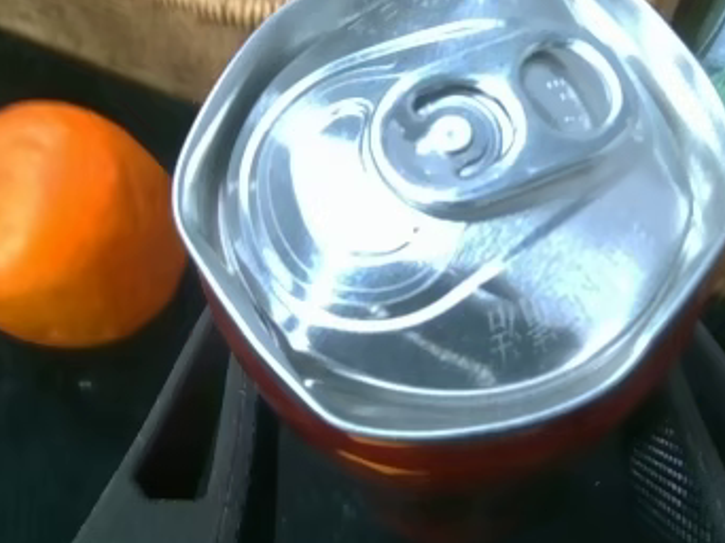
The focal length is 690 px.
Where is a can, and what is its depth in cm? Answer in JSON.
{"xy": [461, 181], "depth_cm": 8.4}
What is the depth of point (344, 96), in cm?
9.1
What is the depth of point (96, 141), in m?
0.192
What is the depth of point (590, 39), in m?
0.093
